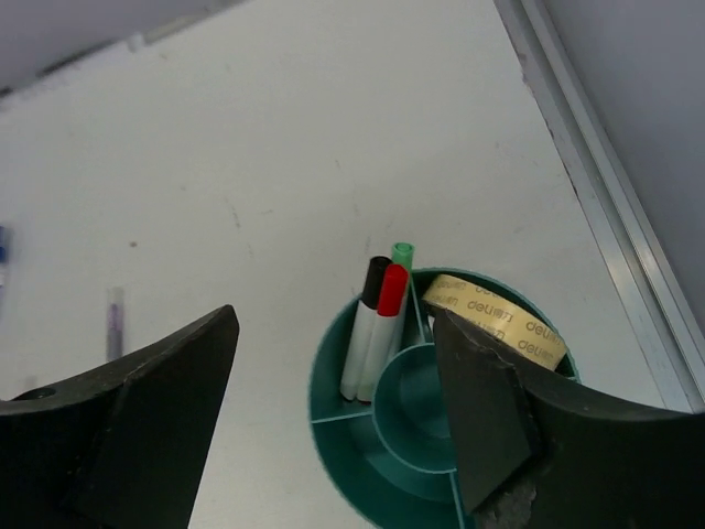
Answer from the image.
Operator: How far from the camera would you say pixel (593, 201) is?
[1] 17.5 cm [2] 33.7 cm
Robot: [2]
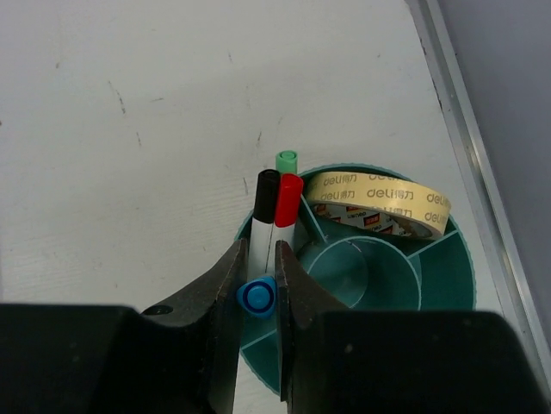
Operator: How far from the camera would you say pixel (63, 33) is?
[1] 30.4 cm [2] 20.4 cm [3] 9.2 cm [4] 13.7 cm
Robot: [1]
